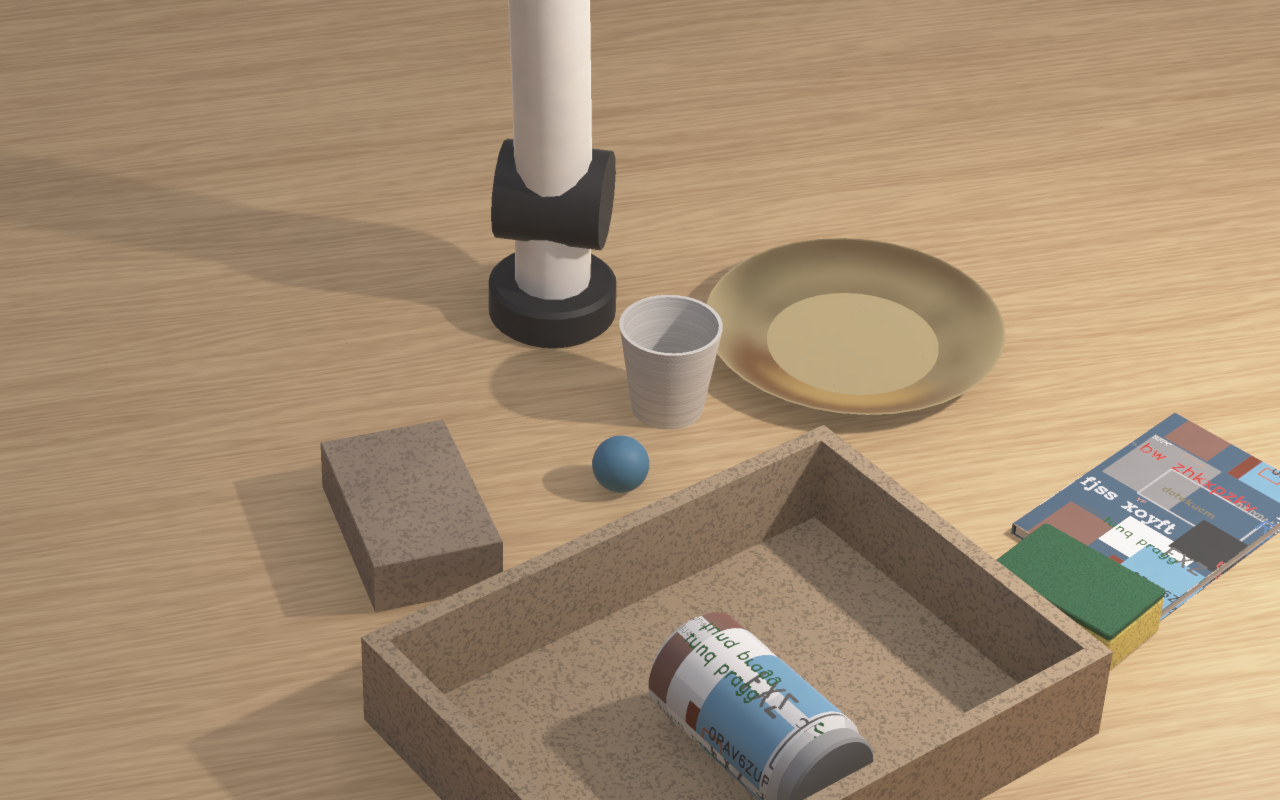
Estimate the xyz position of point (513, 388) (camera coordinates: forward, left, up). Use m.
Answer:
(2.284, 0.099, 0.009)

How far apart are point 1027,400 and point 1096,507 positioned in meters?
0.149

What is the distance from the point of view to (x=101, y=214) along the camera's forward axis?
96.80 inches

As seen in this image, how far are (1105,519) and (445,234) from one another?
0.626m

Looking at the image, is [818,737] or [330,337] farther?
[330,337]

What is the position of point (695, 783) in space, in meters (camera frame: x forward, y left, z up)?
(1.942, -0.037, -0.254)

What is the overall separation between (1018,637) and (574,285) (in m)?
0.507

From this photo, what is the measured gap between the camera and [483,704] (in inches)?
78.56

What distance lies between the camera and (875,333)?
2351 millimetres

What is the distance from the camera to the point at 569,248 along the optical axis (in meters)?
2.295

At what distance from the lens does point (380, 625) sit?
206.1cm

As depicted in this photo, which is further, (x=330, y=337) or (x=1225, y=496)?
(x=330, y=337)

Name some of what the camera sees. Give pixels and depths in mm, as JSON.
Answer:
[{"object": "ball", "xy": [620, 464], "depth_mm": 2158}, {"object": "plate", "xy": [856, 326], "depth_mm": 2357}]

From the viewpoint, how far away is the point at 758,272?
7.836 feet

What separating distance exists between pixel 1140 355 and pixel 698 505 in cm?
46.5

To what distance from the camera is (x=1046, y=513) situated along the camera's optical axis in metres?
2.165

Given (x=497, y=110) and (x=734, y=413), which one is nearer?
(x=734, y=413)

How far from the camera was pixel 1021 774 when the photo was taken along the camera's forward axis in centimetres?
195.9
